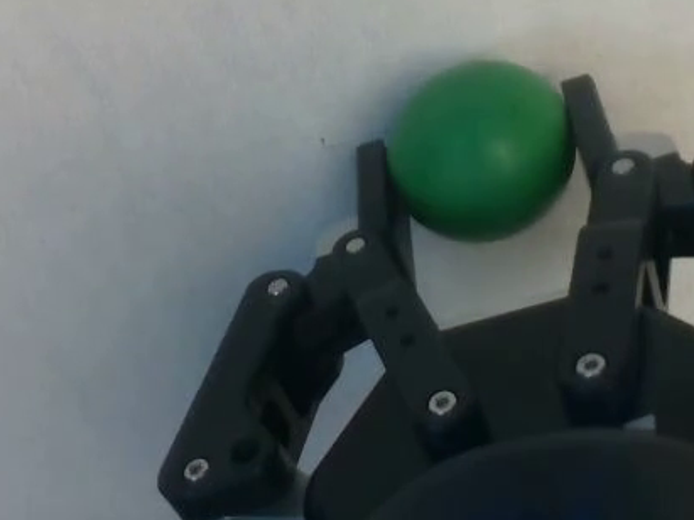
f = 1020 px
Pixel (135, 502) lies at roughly 339 mm from the camera.
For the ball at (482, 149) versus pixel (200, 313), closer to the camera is the ball at (482, 149).
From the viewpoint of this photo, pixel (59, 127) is 269 mm away.
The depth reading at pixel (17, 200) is 280 mm.
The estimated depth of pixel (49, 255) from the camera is 288 mm.
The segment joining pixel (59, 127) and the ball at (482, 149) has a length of 113 mm.
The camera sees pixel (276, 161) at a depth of 275 mm.
